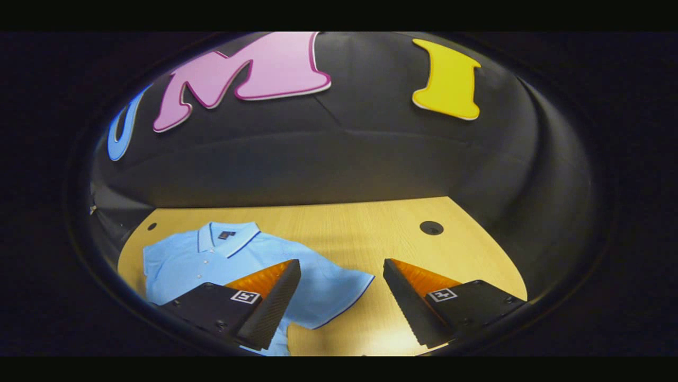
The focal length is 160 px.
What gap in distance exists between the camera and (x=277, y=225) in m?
0.346

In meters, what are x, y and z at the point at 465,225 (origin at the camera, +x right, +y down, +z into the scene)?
(0.321, 0.063, 0.301)

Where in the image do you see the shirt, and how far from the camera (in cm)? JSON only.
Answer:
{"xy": [222, 260], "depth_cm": 23.2}

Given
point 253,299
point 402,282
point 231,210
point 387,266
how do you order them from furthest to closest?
1. point 231,210
2. point 387,266
3. point 402,282
4. point 253,299

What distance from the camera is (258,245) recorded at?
28.1 cm

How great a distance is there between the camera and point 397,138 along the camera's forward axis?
27.9 cm

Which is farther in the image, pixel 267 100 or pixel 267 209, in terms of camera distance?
pixel 267 209

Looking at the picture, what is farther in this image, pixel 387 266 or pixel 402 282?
pixel 387 266

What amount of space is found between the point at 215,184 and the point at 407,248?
0.485 metres

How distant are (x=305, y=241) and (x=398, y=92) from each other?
36.7 centimetres

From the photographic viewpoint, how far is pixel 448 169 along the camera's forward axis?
0.347m

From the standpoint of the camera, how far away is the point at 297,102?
20.4cm

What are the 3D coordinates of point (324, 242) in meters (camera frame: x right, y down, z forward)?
(-0.028, 0.083, 0.301)

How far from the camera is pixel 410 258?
249 mm

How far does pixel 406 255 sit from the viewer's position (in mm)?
257

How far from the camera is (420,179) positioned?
37.3 cm

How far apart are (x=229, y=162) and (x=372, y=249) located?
365mm

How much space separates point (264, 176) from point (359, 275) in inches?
11.75
